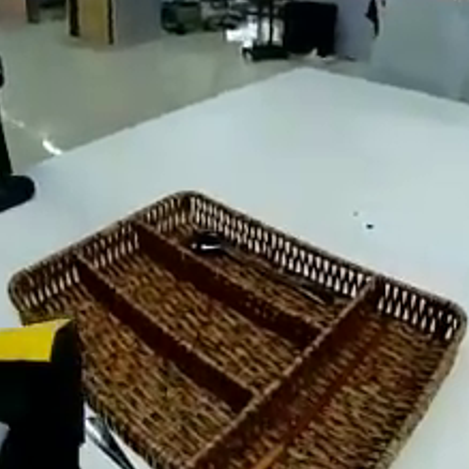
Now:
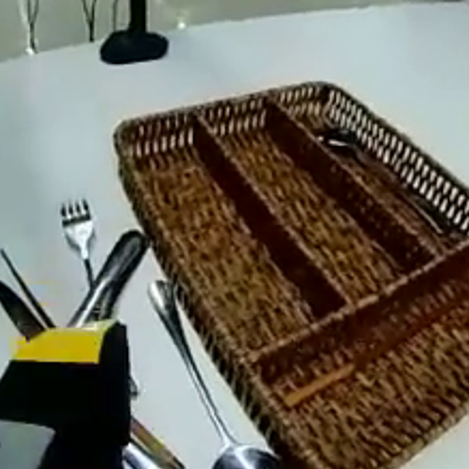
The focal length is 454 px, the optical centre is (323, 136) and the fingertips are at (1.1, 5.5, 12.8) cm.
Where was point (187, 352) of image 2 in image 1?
out of view
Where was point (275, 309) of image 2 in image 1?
[196, 415]
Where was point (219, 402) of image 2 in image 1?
out of view
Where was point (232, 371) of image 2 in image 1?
out of view
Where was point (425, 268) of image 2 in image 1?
[315, 343]
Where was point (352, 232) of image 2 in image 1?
[244, 327]
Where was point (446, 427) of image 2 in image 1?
out of view
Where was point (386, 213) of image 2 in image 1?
[267, 303]
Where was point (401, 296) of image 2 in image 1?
[303, 372]
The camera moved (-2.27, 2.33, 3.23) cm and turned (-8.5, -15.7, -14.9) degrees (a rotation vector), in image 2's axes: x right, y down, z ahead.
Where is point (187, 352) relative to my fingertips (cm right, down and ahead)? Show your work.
Same point in image 1: out of view, so can't triangulate
Depth by eye ≈ 27.4 cm
Right of the camera ≈ -9.3 cm
Down from the camera ≈ 14.7 cm
Offset = (right, down, depth) - fingertips = (-9.3, 14.7, 27.4) - (1.1, 5.5, 12.8) = (-10.4, 9.2, 14.6) cm
Between the fingers? no
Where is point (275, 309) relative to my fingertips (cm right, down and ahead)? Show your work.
Same point in image 1: (196, 415)
Lens distortion: too large to triangulate
Depth by eye ≈ 31.4 cm
Right of the camera ≈ -3.5 cm
Down from the camera ≈ 12.7 cm
Offset = (right, down, depth) - fingertips = (-3.5, 12.7, 31.4) - (1.1, 5.5, 12.8) = (-4.6, 7.2, 18.6) cm
Between the fingers? no
